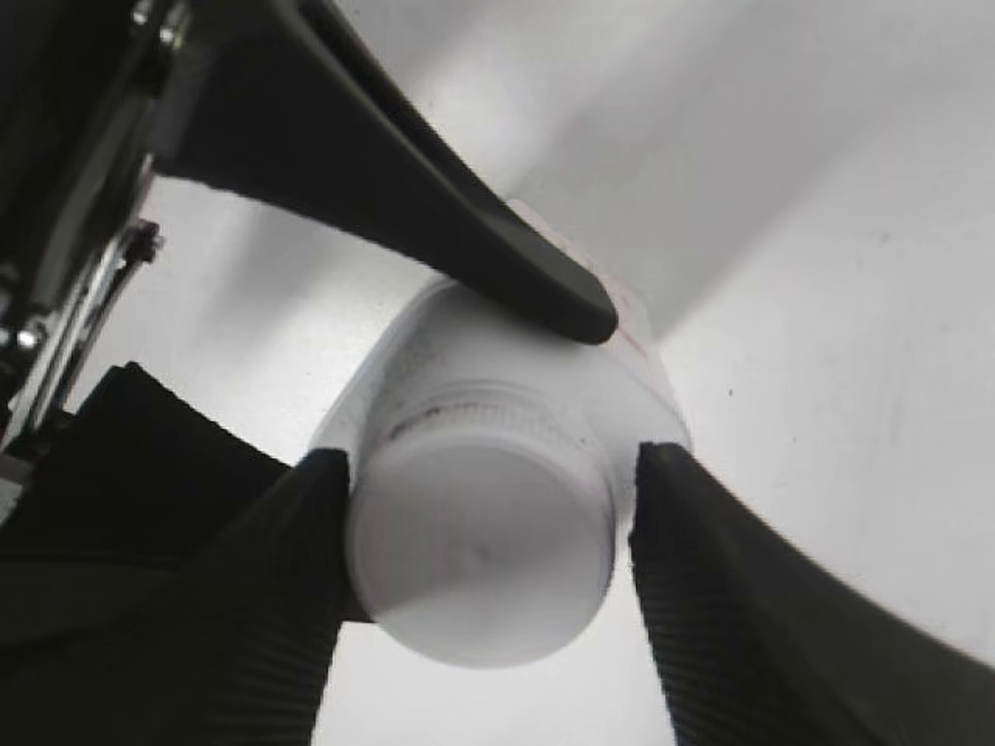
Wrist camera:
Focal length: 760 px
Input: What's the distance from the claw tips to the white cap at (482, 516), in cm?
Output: About 1.6 cm.
